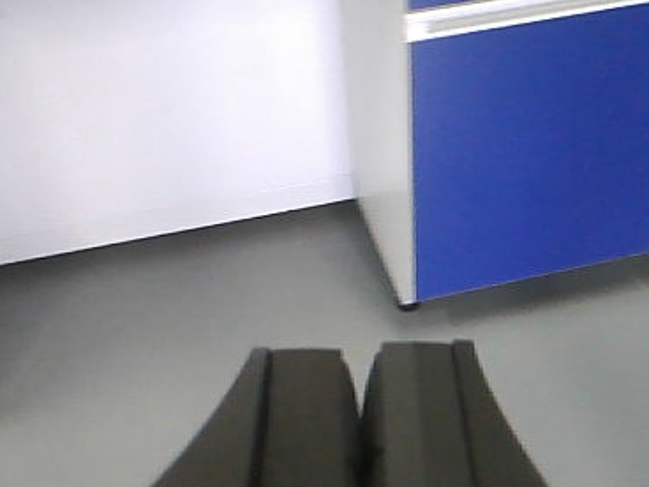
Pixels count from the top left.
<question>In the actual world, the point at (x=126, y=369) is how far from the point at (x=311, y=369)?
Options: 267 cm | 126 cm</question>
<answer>126 cm</answer>
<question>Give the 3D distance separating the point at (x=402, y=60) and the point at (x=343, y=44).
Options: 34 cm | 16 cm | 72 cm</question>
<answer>34 cm</answer>
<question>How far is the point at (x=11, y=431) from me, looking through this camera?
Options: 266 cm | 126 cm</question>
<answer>126 cm</answer>
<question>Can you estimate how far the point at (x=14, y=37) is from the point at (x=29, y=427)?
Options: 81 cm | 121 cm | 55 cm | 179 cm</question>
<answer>55 cm</answer>
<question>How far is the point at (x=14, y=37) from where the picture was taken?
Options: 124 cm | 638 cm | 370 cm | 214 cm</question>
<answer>124 cm</answer>
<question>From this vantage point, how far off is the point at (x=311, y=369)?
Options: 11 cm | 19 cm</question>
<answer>11 cm</answer>
